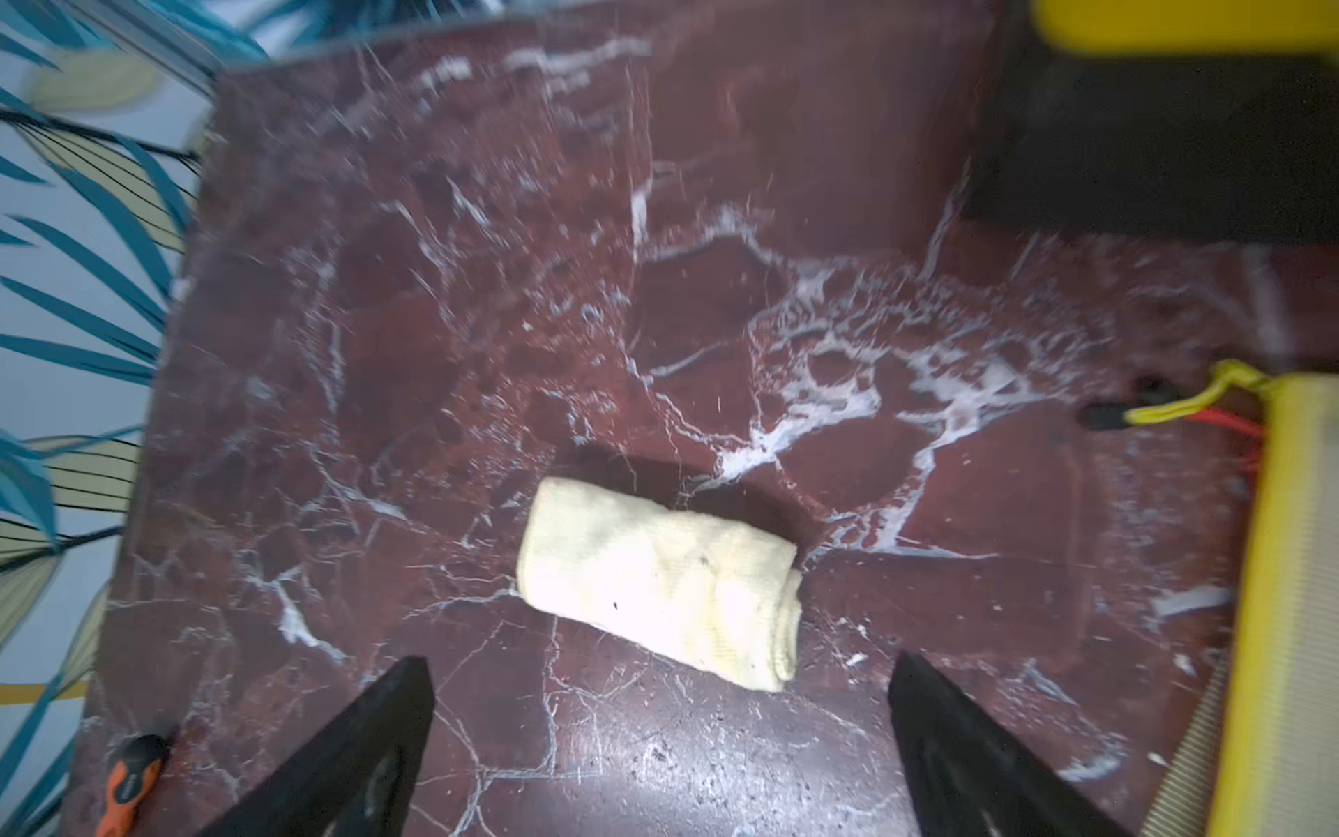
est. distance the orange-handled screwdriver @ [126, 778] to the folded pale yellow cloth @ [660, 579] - 461 mm
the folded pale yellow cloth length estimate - 144 mm
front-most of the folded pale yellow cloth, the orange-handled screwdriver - The folded pale yellow cloth
